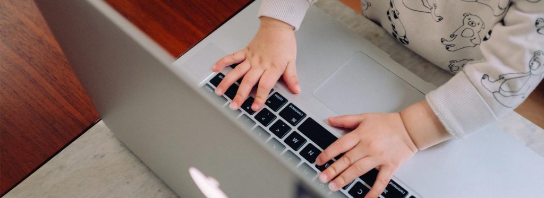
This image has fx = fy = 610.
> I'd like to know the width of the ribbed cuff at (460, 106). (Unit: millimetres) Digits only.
55
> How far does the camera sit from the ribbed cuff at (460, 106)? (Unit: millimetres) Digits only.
558
